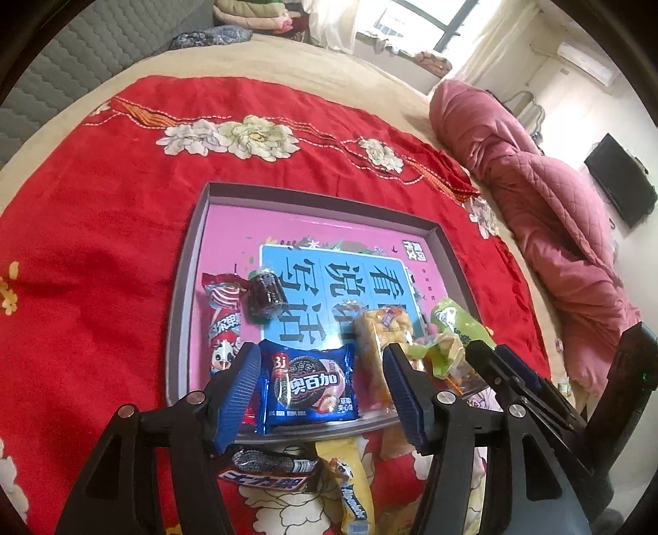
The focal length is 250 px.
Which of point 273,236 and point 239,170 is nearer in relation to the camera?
point 273,236

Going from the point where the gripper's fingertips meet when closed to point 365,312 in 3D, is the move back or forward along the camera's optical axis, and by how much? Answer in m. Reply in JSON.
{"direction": "forward", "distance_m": 0.076}

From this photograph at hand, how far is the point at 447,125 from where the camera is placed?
60.0cm

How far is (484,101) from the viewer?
49.6 cm

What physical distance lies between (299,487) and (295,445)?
0.111 feet

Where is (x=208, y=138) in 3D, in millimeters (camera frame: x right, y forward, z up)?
(-160, 285, 199)

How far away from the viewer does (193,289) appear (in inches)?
7.40

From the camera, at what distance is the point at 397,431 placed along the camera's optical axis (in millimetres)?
173

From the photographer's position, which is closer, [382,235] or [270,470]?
[270,470]

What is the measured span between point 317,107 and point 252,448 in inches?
21.90

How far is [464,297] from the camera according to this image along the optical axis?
0.277 metres

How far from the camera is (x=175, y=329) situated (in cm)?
14.8

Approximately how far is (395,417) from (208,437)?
0.148 m

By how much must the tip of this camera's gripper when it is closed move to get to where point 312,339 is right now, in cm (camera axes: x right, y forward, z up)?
(-0.9, 7.6, -1.2)

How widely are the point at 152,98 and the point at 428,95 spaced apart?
9.620ft

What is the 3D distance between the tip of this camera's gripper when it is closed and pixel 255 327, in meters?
0.084

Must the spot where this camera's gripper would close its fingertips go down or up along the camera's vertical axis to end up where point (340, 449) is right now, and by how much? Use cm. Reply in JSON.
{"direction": "down", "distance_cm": 8.2}

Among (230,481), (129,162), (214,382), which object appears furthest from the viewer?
(129,162)

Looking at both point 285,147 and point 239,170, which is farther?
point 285,147

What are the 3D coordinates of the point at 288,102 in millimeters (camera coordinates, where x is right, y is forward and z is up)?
(-69, 404, 351)

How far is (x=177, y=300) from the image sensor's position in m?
0.157

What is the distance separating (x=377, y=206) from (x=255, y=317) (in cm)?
19.1

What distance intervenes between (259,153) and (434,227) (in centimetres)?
26.1

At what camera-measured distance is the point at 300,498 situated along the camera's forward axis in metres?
0.136

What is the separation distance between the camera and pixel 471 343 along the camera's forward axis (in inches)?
6.30

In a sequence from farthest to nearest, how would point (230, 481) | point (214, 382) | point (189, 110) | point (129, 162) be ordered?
point (189, 110) > point (129, 162) > point (230, 481) > point (214, 382)

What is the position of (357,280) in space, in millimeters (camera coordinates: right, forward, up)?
(34, 256, 2)
